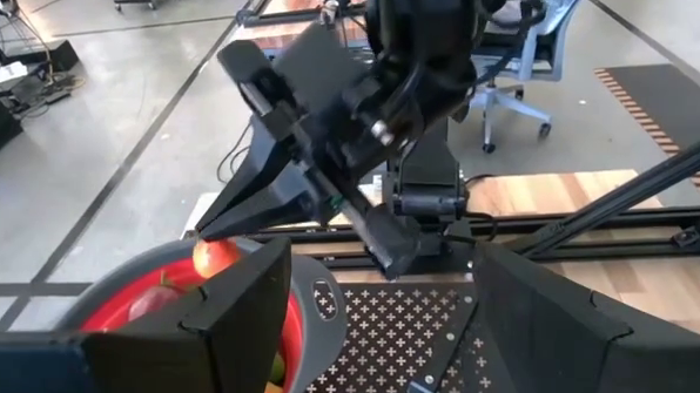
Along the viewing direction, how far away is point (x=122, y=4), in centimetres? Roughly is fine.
The camera is 475 cm from point (x=122, y=4).
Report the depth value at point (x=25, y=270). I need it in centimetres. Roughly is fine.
Roughly 177 cm.
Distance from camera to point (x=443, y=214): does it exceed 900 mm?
no
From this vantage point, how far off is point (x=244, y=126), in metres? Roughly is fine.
2.48 m, roughly.
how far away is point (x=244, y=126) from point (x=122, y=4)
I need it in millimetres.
I'd say 3707 mm.
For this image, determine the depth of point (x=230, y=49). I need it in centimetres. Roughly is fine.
It's about 25 cm away.
